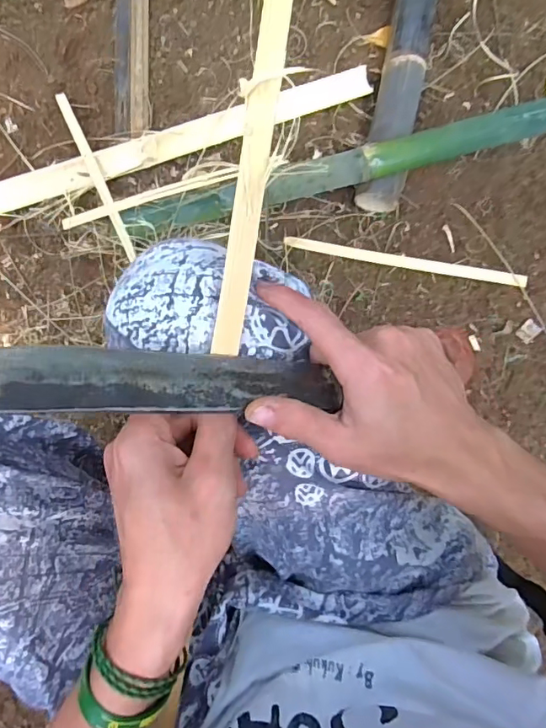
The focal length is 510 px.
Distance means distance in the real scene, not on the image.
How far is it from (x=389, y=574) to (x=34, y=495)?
10.50 inches

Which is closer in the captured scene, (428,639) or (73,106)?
(428,639)

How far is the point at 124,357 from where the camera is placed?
0.270m

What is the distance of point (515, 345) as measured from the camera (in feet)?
2.624

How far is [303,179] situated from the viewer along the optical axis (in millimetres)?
736

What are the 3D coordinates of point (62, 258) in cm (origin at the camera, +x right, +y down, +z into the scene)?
(-33.3, -16.7, 75.5)

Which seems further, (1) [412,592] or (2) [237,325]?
(1) [412,592]

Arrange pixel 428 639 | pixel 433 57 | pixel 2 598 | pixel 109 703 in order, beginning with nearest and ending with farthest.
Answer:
1. pixel 109 703
2. pixel 2 598
3. pixel 428 639
4. pixel 433 57

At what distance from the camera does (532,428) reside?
0.793m

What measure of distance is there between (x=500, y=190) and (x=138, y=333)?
72.9 centimetres

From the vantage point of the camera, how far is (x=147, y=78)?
0.777 m

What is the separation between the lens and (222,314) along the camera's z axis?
11.87 inches

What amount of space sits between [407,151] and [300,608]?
60.1 cm

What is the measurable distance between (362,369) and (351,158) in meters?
0.533

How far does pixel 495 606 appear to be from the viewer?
43.8 cm

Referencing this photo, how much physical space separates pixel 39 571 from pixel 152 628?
0.350ft

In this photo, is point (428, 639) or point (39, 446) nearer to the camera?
point (39, 446)

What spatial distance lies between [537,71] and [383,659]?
2.899ft

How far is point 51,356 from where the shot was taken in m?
0.250

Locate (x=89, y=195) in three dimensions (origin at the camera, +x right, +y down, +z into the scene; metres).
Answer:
(-0.293, -0.268, 0.765)

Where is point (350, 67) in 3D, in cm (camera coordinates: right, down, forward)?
(11.6, -47.0, 81.3)

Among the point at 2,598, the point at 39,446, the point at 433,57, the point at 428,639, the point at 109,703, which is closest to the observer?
the point at 109,703

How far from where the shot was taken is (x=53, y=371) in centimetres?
24.7
